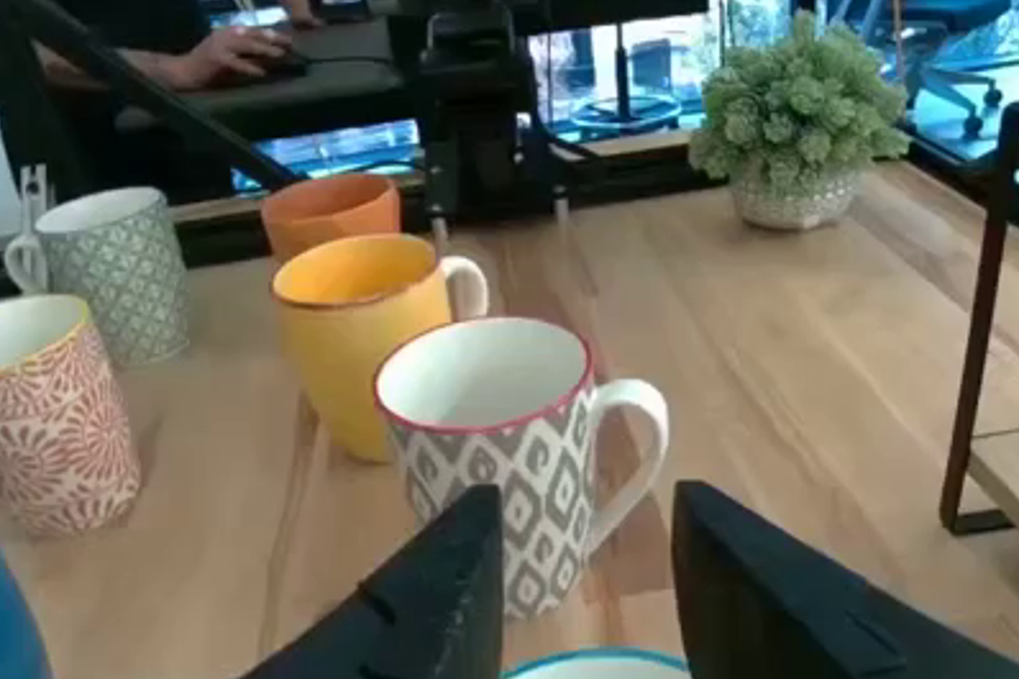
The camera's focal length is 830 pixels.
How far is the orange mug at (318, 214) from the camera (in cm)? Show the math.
True size ≈ 8.5 cm
Endpoints: (267, 228), (398, 193)
Size in pixels = √((398 - 267)² + (228 - 193)²) = 136 px
Distance from the camera = focal length × true size / size in pixels = 830 × 8.5 / 136 = 51.9 cm
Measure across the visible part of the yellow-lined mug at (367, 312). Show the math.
True size ≈ 10.1 cm
Endpoints: (310, 399), (416, 238)
Size in pixels = √((416 - 310)² + (399 - 238)²) = 193 px
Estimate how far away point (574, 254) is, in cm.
65.1
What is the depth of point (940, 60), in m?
3.283
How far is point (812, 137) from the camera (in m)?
0.553
